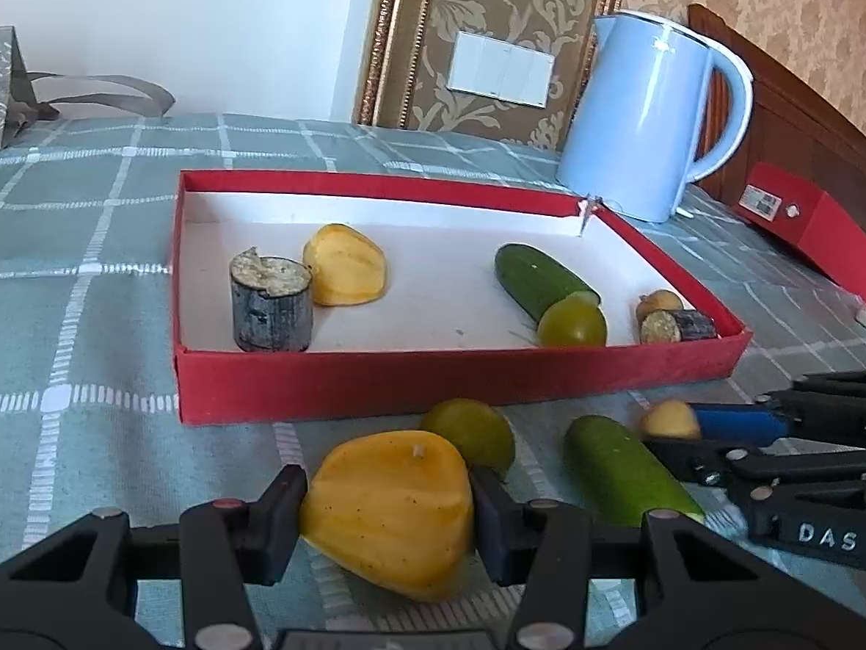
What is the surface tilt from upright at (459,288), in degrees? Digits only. 89
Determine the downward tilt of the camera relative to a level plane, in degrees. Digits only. 31
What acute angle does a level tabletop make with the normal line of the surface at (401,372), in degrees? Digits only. 4
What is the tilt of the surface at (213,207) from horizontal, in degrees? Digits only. 72
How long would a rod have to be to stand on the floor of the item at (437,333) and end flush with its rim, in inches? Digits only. 1.2
